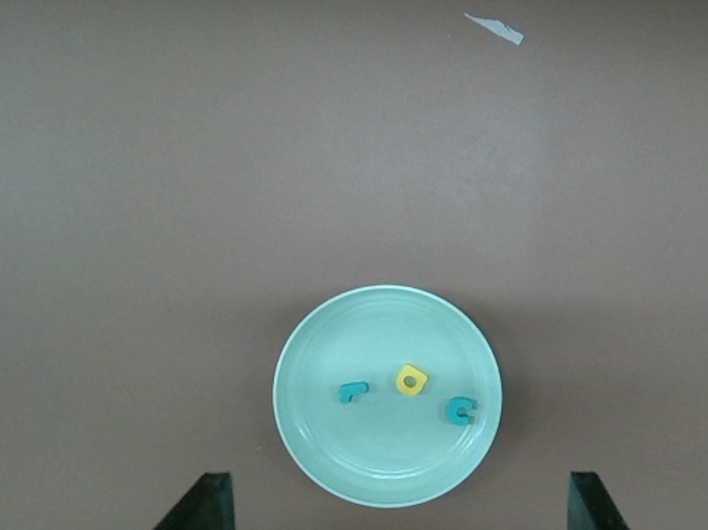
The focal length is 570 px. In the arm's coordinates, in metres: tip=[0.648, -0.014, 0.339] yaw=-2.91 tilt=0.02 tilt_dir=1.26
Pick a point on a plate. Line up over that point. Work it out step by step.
Plate: pixel (393, 445)
Going straight down, the gripper lands at: (431, 302)
Gap right in the image ≈ -0.037 m
Gap up in the image ≈ -0.133 m
Image right, in the arm's axes = (cos(yaw), sin(yaw)) = (cos(-2.91), sin(-2.91)) = (-0.973, -0.230)
Image up, in the arm's axes = (-sin(yaw), cos(yaw)) = (0.230, -0.973)
Move = gap right × image right + gap up × image up = -0.037 × (-0.973, -0.230) + (-0.133) × (0.230, -0.973) = (0.005, 0.138) m
Target = tip + move = (0.648, -0.014) + (0.005, 0.138) = (0.653, 0.124) m
Distance to move = √(0.005² + 0.138²) = 0.138 m
Lined up to begin with (within 0.02 m)? 0.138 ≥ 0.02, so no
